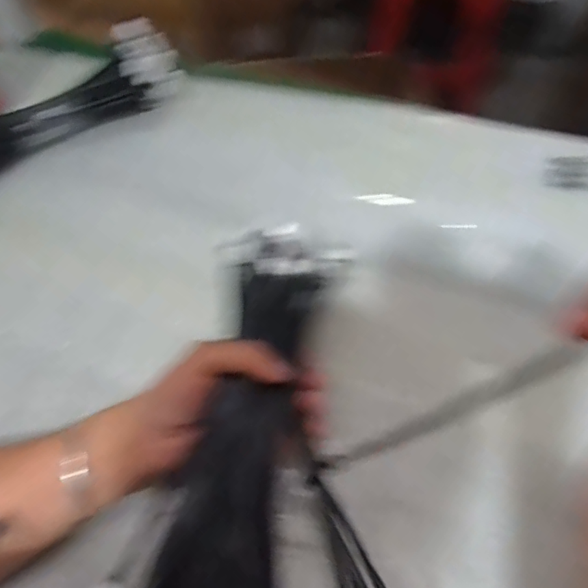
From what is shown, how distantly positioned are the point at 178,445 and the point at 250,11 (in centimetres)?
156.8

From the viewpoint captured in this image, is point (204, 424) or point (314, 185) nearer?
point (204, 424)

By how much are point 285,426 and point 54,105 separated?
0.379 meters

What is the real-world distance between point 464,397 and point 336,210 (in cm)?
27.1

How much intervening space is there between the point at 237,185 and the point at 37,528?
29.9cm

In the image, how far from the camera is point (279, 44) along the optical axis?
5.412 feet

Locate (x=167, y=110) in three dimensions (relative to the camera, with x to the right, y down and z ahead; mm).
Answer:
(-128, -185, 507)

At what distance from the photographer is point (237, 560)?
0.946 ft

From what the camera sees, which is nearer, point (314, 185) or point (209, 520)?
point (209, 520)

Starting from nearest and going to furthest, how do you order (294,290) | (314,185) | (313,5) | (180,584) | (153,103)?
(180,584) → (294,290) → (314,185) → (153,103) → (313,5)

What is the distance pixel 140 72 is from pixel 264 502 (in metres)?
0.401

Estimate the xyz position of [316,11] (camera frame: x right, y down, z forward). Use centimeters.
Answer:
(6.9, -90.5, 164.9)

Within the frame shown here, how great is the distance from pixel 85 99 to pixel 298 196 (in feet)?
0.768

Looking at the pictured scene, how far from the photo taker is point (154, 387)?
318 mm

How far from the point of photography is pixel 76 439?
0.314m

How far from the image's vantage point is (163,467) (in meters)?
0.307

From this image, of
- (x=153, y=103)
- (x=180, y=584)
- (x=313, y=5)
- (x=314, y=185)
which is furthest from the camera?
(x=313, y=5)

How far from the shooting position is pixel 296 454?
303 millimetres

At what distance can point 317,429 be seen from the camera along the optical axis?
1.001 feet

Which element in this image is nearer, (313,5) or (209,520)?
(209,520)

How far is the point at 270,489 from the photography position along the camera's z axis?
0.299 metres

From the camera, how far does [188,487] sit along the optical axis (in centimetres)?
29.8

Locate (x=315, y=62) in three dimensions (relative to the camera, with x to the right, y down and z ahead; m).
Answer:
(0.044, -0.494, 1.103)
